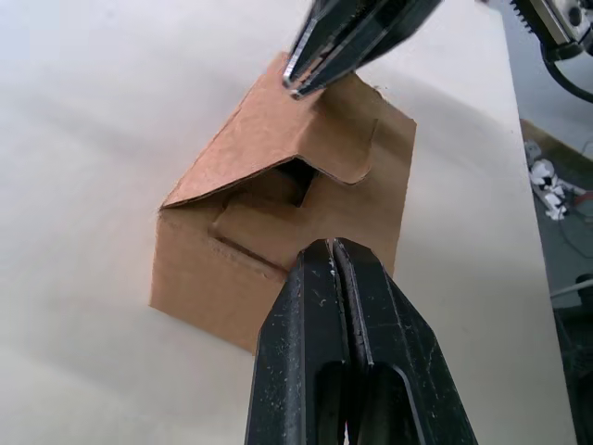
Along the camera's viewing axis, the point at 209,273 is 11.1 centimeters out.
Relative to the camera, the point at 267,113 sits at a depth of 12.8 centimeters.
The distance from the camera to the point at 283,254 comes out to 10.7 centimeters.
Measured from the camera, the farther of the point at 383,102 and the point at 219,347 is the point at 383,102.
